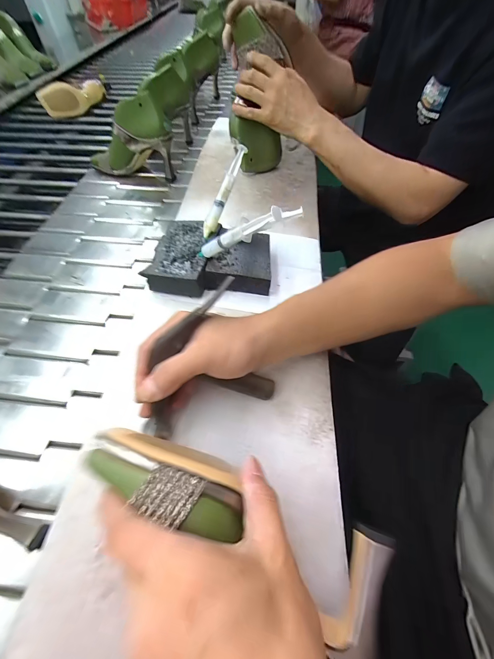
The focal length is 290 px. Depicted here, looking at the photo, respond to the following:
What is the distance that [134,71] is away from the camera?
1.403 meters

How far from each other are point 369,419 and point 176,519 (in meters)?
0.416

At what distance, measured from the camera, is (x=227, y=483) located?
0.597 feet

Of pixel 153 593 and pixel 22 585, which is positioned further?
pixel 22 585

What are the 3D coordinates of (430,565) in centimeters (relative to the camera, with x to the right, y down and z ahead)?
(25.0, 32.1, 39.3)

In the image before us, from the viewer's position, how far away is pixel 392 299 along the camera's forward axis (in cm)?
30.6

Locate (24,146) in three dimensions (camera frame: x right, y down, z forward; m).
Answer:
(-0.650, -0.535, 0.843)

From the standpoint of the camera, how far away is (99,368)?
1.304ft

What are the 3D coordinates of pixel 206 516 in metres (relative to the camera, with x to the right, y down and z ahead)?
(-0.024, 0.113, 0.173)

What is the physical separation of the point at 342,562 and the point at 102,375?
34.0cm

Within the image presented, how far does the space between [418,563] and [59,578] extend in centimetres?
43.9

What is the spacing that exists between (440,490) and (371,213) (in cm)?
60.0

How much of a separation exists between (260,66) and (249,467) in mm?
641

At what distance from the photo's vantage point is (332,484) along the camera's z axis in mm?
271

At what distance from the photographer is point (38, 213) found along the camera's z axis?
2.070ft

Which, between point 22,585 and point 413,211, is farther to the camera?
point 413,211

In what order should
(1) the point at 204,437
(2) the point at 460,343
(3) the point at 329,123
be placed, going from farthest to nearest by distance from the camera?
1. (2) the point at 460,343
2. (3) the point at 329,123
3. (1) the point at 204,437

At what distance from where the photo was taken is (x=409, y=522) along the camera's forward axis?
0.429m

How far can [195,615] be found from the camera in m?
0.122

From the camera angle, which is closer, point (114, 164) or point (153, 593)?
point (153, 593)

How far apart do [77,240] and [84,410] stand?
356 millimetres

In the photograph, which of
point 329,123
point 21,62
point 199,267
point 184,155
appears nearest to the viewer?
point 199,267

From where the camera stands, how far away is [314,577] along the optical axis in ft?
0.740
